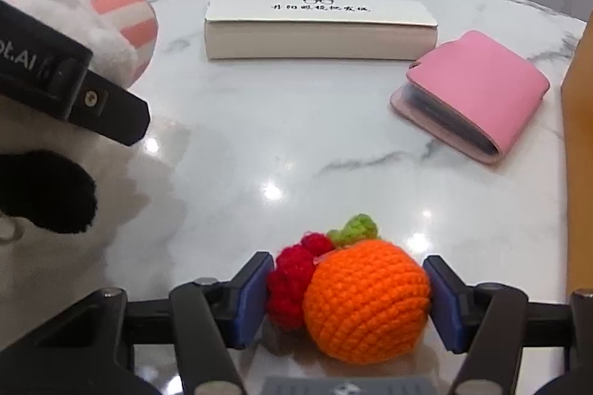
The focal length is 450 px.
[request] If a cursor moved straight across the picture from right to left, would it pass the orange crocheted fruit at pixel [368, 293] before the pink wallet?
[reply] No
[request] Moving the pink wallet which way, right or left, would make it more off-centre in the picture?
[reply] Right
[request] In a nearest-first ordering of the pink wallet and the orange crocheted fruit at pixel [368, 293] by distance from the camera, would placing the orange crocheted fruit at pixel [368, 293] first be correct or wrong?
[reply] Correct
